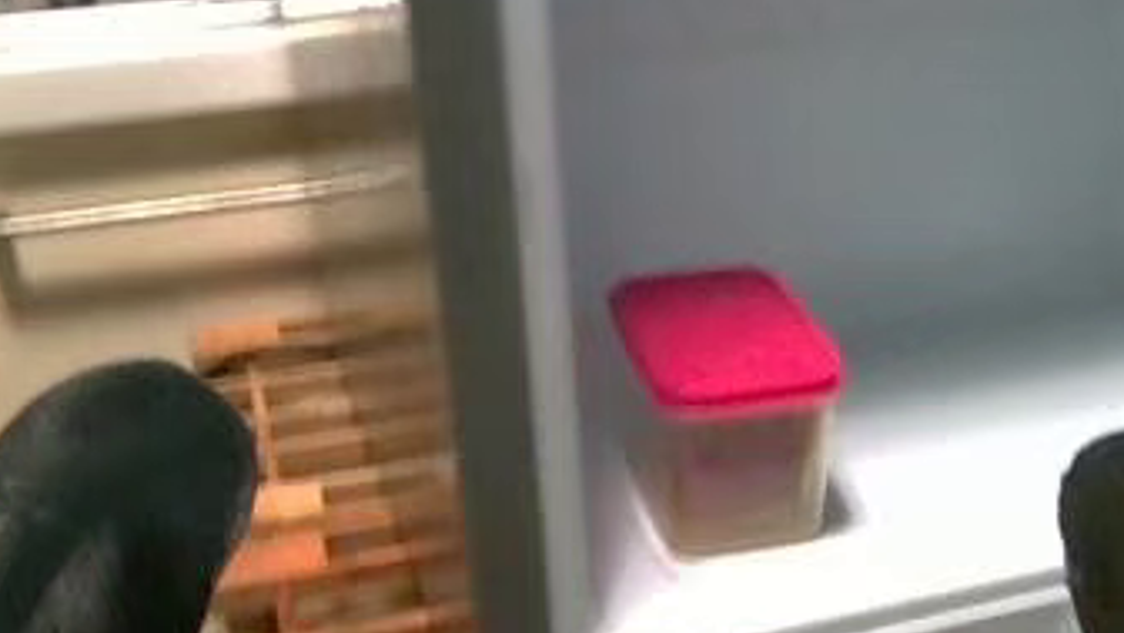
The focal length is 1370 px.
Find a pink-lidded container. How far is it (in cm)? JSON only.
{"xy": [737, 366], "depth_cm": 43.7}
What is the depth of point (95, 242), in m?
0.75
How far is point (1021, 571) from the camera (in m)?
0.44
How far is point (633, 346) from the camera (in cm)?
45.6
